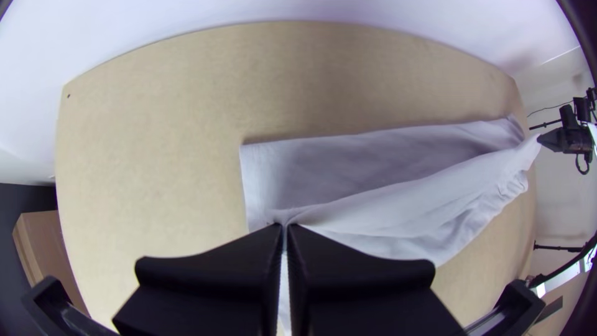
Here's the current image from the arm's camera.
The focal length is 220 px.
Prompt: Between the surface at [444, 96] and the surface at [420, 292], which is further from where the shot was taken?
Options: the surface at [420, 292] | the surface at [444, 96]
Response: the surface at [444, 96]

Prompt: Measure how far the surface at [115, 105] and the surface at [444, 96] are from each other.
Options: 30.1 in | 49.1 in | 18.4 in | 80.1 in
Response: 18.4 in

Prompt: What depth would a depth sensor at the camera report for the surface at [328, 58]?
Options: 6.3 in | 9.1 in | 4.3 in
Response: 9.1 in

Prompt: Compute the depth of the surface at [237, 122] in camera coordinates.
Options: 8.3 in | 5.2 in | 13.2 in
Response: 8.3 in

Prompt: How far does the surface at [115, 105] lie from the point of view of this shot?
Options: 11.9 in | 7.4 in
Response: 7.4 in

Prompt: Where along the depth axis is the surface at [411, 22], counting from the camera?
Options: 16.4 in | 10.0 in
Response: 10.0 in

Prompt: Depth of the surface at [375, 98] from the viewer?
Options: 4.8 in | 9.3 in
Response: 9.3 in

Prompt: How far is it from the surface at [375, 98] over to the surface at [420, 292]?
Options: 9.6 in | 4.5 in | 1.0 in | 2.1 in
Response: 9.6 in

